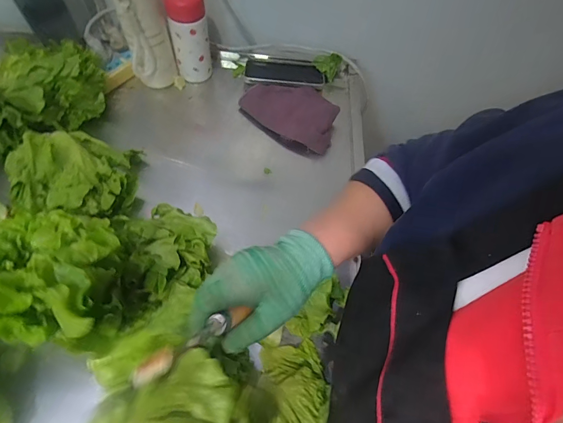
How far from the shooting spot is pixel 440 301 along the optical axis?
0.795 feet

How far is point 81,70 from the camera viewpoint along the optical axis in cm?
56.8

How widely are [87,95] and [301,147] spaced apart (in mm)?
375

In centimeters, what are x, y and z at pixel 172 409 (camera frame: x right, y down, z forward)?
(-8.2, 14.9, 25.7)

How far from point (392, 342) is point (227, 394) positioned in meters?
0.139

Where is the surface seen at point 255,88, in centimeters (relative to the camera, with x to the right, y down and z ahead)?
(-5.1, -24.4, 68.2)

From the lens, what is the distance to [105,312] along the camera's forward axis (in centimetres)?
31.2

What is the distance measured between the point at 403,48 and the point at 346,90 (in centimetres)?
15.6

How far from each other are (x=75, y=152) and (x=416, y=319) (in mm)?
522

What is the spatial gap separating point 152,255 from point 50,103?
1.169 feet

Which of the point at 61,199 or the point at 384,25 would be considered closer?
the point at 61,199

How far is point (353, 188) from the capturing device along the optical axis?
361 mm

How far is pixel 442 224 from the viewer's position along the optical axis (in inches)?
10.02

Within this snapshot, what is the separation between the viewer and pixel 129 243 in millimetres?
384

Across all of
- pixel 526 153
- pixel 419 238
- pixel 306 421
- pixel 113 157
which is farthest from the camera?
pixel 113 157

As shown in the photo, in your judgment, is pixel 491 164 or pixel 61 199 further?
pixel 61 199

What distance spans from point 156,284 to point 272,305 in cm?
15.8

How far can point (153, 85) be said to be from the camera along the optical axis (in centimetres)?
66.8

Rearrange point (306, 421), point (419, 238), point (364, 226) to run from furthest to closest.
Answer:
1. point (306, 421)
2. point (364, 226)
3. point (419, 238)

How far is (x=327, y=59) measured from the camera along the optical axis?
72.4cm

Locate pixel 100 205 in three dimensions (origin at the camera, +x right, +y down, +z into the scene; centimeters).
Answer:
(-25.9, -0.9, 48.9)

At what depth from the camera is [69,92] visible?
22.09 inches
